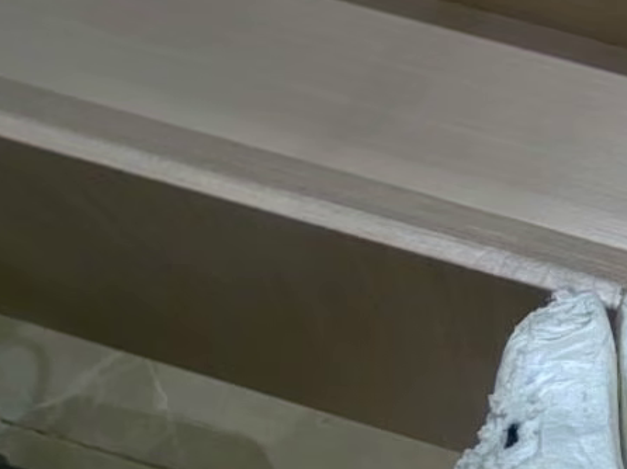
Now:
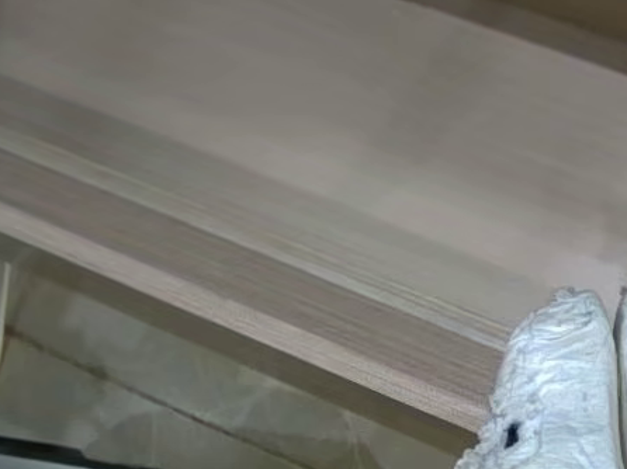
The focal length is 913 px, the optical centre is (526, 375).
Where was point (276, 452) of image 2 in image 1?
[92, 446]
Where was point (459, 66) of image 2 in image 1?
[212, 18]
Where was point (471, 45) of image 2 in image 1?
out of view
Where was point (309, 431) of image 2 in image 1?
[127, 421]
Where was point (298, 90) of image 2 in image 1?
[53, 48]
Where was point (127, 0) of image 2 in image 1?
out of view
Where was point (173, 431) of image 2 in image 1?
out of view
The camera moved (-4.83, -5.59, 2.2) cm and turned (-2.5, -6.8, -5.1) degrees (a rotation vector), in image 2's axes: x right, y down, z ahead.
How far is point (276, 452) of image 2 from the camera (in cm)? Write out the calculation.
Match in image 1: (92, 446)
Lens distortion: small
Without the rotation = (92, 446) rotated by (2.5, 6.8, 5.1) degrees = (216, 371)
Disparity in y = 371 - 452 = -81 px
Pixels from centre = 371 - 375 = -4 px
Depth = (focal length × move down - pixels from centre × move ahead) / disparity = (913 × (-5.59) - (-4) × 2.2) / (-81) = (-5103.67 - (-8.8)) / (-81) = -5094.87 / (-81) = 62.9 cm
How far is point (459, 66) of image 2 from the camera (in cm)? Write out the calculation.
Match in image 1: (212, 18)
Lens distortion: small
Without the rotation = (212, 18) rotated by (2.5, 6.8, 5.1) degrees = (358, -38)
Disparity in y = -38 - 66 = -104 px
Pixels from centre = -38 - 375 = -413 px
Depth = (focal length × move down - pixels from centre × move ahead) / disparity = (913 × (-5.59) - (-413) × 2.2) / (-104) = (-5103.67 - (-908.6)) / (-104) = -4195.07 / (-104) = 40.3 cm
